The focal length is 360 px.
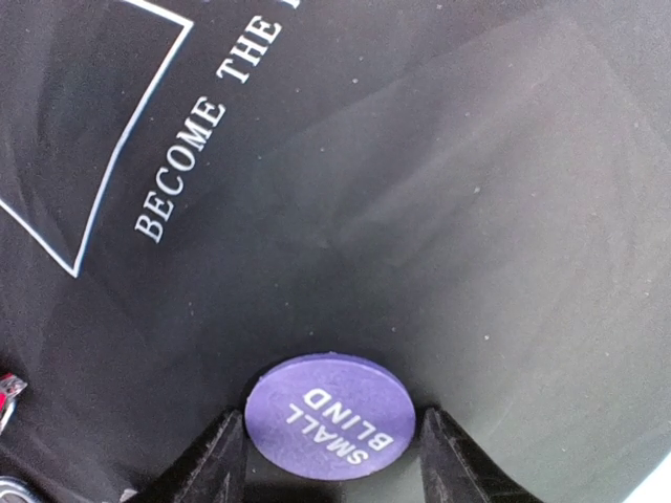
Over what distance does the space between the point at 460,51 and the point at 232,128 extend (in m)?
0.052

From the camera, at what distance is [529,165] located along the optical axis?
72mm

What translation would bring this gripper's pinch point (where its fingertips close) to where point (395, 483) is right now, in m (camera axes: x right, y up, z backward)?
(0.020, -0.025, -0.004)

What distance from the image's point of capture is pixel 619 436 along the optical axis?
9.6 cm

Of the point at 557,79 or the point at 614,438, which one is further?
the point at 614,438

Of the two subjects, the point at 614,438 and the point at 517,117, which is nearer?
the point at 517,117

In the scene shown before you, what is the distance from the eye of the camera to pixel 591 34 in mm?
62

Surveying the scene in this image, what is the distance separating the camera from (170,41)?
0.065 meters

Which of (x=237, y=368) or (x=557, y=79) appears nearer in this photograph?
(x=557, y=79)

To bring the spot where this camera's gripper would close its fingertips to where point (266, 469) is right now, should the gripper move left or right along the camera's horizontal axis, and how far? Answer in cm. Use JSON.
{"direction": "left", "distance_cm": 2.1}

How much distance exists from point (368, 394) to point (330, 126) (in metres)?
0.064

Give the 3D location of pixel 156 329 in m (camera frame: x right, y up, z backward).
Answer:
(-0.046, -0.021, -0.084)

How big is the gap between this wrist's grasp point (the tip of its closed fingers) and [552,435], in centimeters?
7.5

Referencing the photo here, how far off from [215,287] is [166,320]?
0.058 ft

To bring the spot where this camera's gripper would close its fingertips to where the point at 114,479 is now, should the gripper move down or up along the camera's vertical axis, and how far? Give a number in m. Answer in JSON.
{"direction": "down", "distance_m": 0.041}

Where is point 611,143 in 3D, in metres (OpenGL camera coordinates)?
(0.071, 0.026, -0.069)

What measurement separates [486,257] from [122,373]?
0.104 meters

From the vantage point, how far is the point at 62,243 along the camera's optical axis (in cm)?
7.8

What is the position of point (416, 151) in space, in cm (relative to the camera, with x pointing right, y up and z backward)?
(1.8, 2.0, -7.2)

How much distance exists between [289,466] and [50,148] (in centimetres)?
11.2

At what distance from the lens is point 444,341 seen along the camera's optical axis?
0.083 metres

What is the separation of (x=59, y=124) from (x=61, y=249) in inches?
1.33

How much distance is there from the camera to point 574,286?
0.079m

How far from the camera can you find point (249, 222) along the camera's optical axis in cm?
7.6

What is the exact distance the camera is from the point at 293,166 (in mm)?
73
